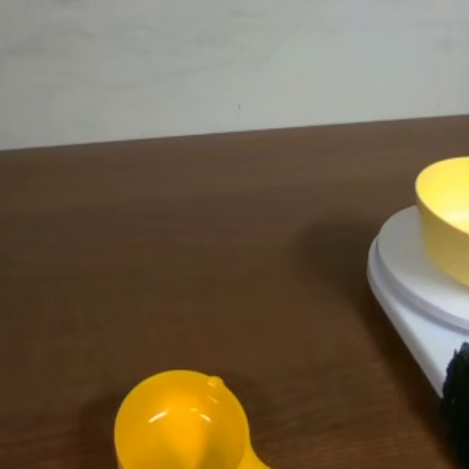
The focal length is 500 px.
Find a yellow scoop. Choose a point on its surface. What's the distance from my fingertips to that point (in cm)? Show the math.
Where the fingertips would meet: pixel (215, 368), depth ≈ 9.5 cm
Yellow scoop: pixel (180, 429), depth ≈ 25.8 cm
Ahead = object depth - fingertip depth = 25.8 - 9.5 = 16.3 cm
Right of the fingertips ≈ -2.0 cm
Down from the fingertips ≈ 8.9 cm
Straight-line distance = sqrt(ahead^2 + right^2 + down^2) = sqrt(16.3^2 + (-2.0)^2 + 8.9^2) = 18.7 cm
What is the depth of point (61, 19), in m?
0.55
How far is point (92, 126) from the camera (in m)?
0.61
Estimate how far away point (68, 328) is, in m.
0.34
